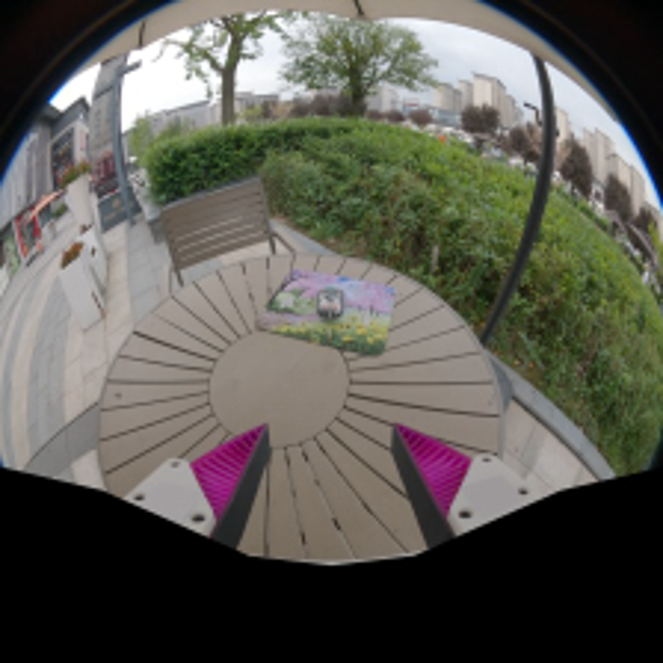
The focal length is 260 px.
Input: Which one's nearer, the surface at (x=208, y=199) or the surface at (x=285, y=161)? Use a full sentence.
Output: Of the surface at (x=208, y=199) and the surface at (x=285, y=161), the one in front from the camera's view is the surface at (x=208, y=199).
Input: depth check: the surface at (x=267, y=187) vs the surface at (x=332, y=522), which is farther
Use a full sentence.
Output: Of the surface at (x=267, y=187) and the surface at (x=332, y=522), the more distant from the viewpoint is the surface at (x=267, y=187).
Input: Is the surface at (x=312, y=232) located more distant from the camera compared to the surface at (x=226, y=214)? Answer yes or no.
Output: yes
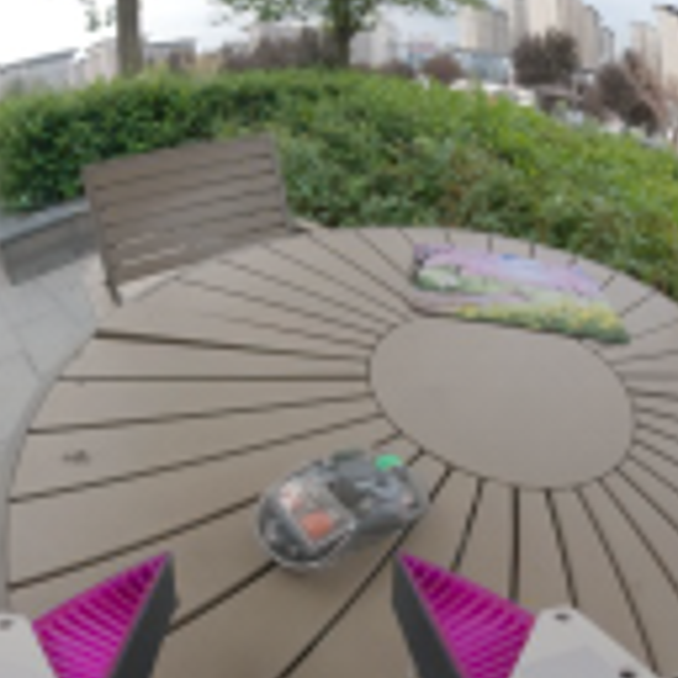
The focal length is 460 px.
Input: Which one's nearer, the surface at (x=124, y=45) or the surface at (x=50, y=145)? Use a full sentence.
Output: Of the surface at (x=124, y=45) and the surface at (x=50, y=145), the one in front from the camera's view is the surface at (x=50, y=145).
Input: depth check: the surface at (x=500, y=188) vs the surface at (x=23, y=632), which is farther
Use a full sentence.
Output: Of the surface at (x=500, y=188) and the surface at (x=23, y=632), the more distant from the viewpoint is the surface at (x=500, y=188).
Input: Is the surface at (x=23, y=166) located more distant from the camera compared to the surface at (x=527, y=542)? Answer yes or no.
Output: yes
